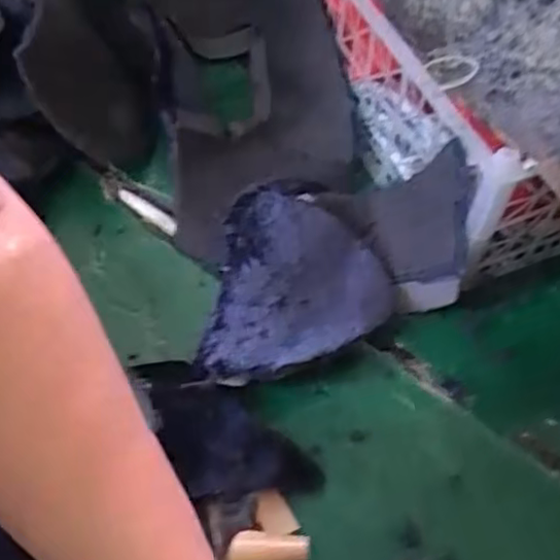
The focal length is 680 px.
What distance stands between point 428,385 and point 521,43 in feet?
1.069

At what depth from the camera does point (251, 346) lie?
1.934 ft

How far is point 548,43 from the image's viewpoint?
62.2 cm

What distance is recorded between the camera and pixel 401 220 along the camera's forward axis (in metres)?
0.640

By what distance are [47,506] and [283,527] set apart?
0.285 m

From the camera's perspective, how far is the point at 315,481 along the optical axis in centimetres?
55.3

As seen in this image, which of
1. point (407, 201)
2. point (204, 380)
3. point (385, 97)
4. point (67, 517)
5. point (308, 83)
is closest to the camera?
point (67, 517)

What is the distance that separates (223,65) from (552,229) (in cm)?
44.1

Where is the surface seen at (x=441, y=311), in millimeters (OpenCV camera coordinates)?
(151, 29, 638)

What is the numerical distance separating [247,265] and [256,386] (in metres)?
0.111

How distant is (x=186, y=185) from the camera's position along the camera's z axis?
29.71 inches

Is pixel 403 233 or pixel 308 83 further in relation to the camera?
pixel 308 83

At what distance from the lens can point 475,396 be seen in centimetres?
59.4

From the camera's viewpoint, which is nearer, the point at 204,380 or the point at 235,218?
the point at 204,380

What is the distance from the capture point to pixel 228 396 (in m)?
0.573

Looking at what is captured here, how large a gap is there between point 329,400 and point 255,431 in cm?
7.4

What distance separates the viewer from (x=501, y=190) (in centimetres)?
53.9

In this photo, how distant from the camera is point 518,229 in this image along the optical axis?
62.2 centimetres

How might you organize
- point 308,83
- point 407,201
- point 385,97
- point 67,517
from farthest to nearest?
point 308,83 > point 385,97 > point 407,201 > point 67,517

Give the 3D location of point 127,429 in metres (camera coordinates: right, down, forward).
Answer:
(-0.065, 0.064, 0.292)

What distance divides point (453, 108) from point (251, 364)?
0.898ft

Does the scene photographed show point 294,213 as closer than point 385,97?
Yes

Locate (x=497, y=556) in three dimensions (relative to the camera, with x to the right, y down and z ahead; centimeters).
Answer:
(16.6, 21.0, 51.6)
